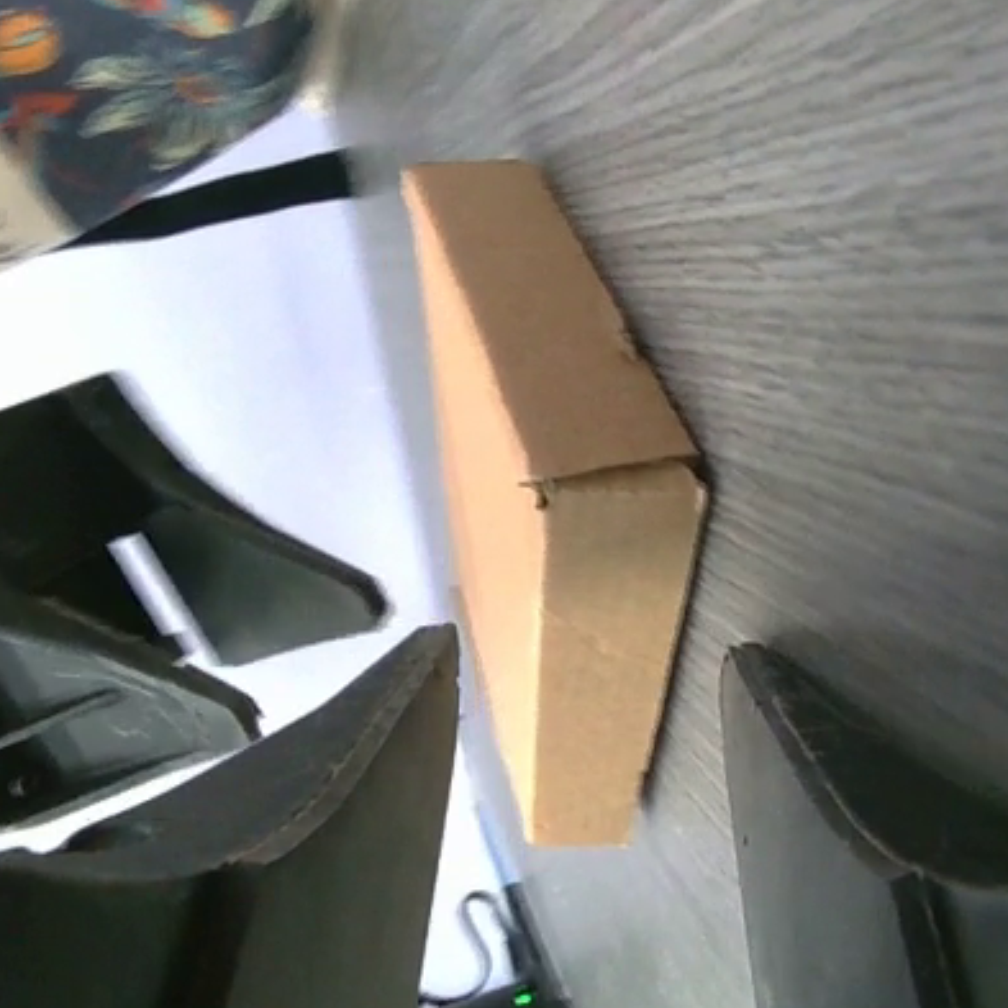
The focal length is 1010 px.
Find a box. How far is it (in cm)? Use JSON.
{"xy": [578, 496], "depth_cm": 14.1}
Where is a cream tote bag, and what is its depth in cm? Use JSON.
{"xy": [6, 78], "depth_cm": 35.1}
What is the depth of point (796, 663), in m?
0.134
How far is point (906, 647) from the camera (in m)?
0.105
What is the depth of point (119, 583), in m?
0.301
